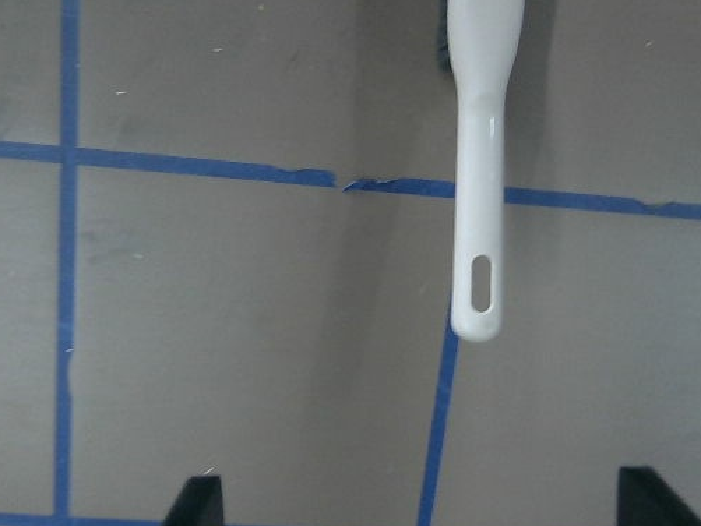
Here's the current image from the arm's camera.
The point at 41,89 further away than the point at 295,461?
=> No
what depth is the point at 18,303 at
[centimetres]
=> 39.5
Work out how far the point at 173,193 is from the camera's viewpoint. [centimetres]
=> 38.3
